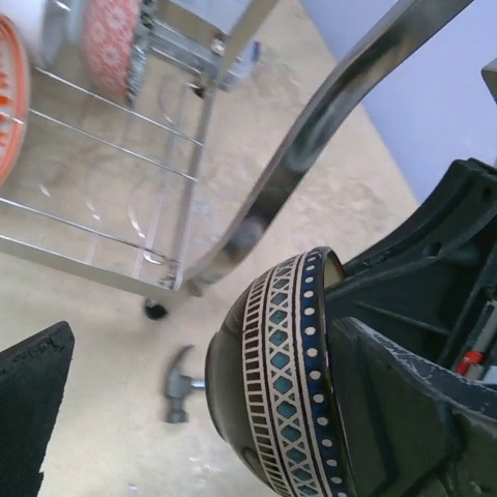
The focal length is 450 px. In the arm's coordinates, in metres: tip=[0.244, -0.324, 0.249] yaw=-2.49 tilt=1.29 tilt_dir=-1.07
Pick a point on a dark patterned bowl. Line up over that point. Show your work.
Dark patterned bowl: at (271, 403)
Going straight down, the gripper lands at: (74, 398)
Gap right in the picture ~ 0.026 m
Gap up in the picture ~ -0.022 m
Picture right, in the arm's axes = (cos(yaw), sin(yaw)) = (cos(-2.49), sin(-2.49)) = (-0.795, -0.606)
Picture up, in the arm's axes = (-sin(yaw), cos(yaw)) = (0.606, -0.795)
Move = gap right * picture right + gap up * picture up = 0.026 * (-0.795, -0.606) + (-0.022) * (0.606, -0.795) = (-0.034, 0.002) m
New position = tip + move = (0.244, -0.324) + (-0.034, 0.002) = (0.210, -0.322) m
Length of the move = sqrt((-0.034)**2 + 0.002**2) = 0.034 m
Already lined up (within 0.02 m)? 0.034 >= 0.02, so no
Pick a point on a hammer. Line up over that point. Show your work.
Hammer: at (180, 383)
Going straight down, the gripper lands at: (74, 398)
Gap right in the picture ~ 0.082 m
Gap up in the picture ~ 0.017 m
Picture right, in the arm's axes = (cos(yaw), sin(yaw)) = (cos(-2.49), sin(-2.49)) = (-0.795, -0.606)
Picture up, in the arm's axes = (-sin(yaw), cos(yaw)) = (0.606, -0.795)
Move = gap right * picture right + gap up * picture up = 0.082 * (-0.795, -0.606) + 0.017 * (0.606, -0.795) = (-0.055, -0.063) m
New position = tip + move = (0.244, -0.324) + (-0.055, -0.063) = (0.189, -0.387) m
Length of the move = sqrt((-0.055)**2 + (-0.063)**2) = 0.084 m
Already lined up (within 0.02 m)? 0.084 >= 0.02, so no
